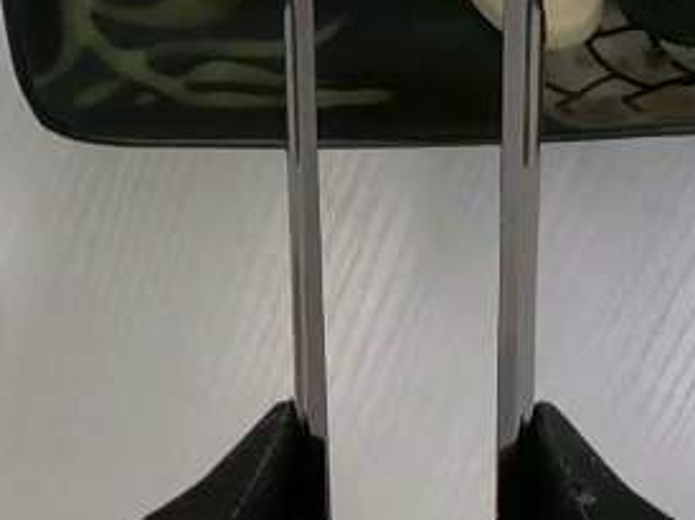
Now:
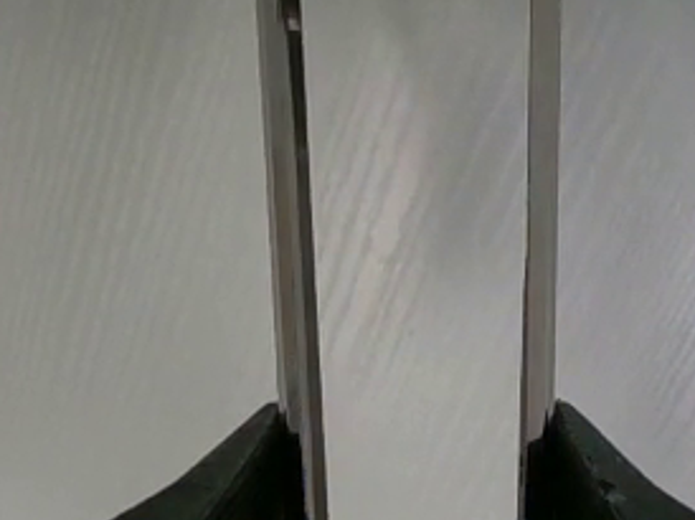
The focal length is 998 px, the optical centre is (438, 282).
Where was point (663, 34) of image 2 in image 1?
out of view
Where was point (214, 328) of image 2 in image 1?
hidden
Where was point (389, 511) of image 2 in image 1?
out of view
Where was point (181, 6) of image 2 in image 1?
[278, 187]
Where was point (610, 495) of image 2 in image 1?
on the gripper
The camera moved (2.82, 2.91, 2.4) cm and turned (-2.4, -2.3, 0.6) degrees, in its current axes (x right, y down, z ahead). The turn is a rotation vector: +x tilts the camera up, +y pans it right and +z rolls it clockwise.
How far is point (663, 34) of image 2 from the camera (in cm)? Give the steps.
In image 1: out of view, so can't triangulate
Depth ≈ 21.7 cm
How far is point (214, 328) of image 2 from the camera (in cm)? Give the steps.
In image 1: hidden, so can't triangulate
Depth ≈ 24.8 cm
